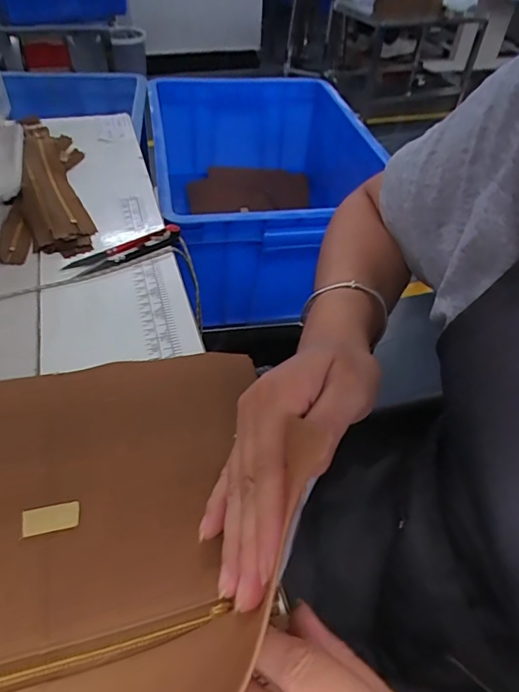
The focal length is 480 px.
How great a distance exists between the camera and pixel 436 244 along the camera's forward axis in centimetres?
35.6

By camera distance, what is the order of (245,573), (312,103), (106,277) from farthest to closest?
1. (312,103)
2. (106,277)
3. (245,573)

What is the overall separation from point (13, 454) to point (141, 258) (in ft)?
0.656

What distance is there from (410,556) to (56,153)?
0.528 meters

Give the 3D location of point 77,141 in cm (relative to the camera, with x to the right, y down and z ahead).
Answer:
(-20.4, -22.8, 53.6)

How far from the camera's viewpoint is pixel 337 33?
97.53 inches

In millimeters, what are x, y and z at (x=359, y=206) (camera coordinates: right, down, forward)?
(87, -121, 416)

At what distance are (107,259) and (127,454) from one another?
0.633ft

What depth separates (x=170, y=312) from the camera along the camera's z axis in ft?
1.221

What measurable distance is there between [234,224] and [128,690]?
1.639 feet

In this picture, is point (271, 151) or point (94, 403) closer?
point (94, 403)

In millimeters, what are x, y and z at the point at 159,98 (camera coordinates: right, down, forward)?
(-190, -468, 903)

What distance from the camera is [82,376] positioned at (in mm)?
320

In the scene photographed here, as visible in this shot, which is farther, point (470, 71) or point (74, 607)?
point (470, 71)

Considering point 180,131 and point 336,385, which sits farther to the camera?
point 180,131

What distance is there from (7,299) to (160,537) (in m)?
0.234

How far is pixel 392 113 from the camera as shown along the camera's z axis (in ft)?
8.055

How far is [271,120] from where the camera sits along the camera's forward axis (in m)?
0.969

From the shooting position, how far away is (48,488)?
0.844ft

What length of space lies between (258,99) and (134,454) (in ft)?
2.856

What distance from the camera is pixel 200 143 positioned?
3.255 ft

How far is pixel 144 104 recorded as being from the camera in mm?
841

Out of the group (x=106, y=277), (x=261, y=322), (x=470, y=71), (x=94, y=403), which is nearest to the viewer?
(x=94, y=403)
